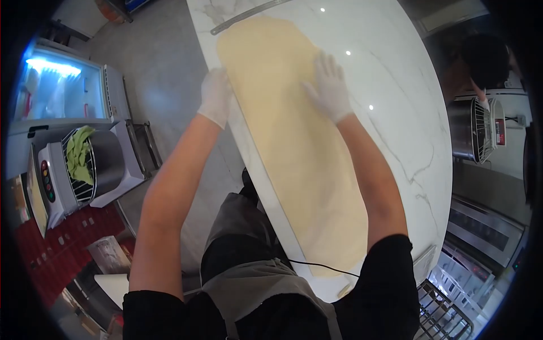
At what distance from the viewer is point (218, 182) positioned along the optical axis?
4.663ft

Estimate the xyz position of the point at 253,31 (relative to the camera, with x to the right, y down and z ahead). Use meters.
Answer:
(-0.053, -0.377, 0.376)

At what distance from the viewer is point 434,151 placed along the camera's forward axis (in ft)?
1.70

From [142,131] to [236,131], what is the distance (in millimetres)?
1181

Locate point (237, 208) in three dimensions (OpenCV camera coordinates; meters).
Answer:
(-0.143, 0.170, 0.688)

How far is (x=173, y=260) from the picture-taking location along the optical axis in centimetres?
22.5

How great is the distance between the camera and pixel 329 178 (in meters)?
0.47

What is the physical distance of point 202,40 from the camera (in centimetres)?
38.1

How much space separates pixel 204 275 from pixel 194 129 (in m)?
0.43

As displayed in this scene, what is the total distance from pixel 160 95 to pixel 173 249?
1430 mm

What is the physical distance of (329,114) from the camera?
14.59 inches

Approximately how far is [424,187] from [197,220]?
1706 millimetres

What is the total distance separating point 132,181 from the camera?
0.81 meters

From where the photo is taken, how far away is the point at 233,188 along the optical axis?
4.912 ft

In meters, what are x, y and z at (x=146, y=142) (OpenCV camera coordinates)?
(-1.029, -0.196, 1.133)

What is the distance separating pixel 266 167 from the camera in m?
0.47

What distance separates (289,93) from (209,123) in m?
0.23
